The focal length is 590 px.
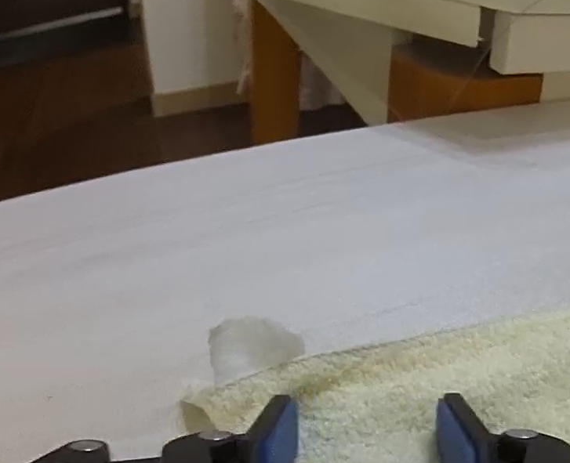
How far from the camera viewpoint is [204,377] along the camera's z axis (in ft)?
0.67

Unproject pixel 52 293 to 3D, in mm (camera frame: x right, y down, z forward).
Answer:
(-104, 26, 246)

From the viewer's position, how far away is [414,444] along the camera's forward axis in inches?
6.23

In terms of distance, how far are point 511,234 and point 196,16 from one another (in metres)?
1.72

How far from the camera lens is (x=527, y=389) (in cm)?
16.6

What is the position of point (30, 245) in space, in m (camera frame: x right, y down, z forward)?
(-0.129, 0.006, 0.278)

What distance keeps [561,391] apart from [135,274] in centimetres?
17.9

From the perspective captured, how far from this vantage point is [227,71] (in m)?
1.91

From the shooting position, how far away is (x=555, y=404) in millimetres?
160

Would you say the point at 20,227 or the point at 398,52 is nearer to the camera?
the point at 20,227

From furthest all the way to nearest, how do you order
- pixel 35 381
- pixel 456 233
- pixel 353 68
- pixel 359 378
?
1. pixel 353 68
2. pixel 456 233
3. pixel 35 381
4. pixel 359 378

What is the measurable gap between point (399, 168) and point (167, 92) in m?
1.74

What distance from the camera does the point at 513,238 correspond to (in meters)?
0.26

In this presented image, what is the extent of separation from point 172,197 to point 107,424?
0.14 meters

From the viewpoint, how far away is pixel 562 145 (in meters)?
0.33

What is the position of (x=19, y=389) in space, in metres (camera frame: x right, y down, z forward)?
(-0.102, 0.058, 0.202)

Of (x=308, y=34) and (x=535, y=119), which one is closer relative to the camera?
(x=535, y=119)

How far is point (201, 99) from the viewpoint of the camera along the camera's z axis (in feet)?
6.42

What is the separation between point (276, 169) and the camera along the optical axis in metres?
0.32

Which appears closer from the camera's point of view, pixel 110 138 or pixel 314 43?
pixel 314 43

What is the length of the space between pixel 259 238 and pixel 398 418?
12.4 cm

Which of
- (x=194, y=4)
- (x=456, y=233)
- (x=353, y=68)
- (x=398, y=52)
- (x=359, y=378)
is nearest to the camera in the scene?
(x=359, y=378)

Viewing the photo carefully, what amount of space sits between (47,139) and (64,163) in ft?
0.75
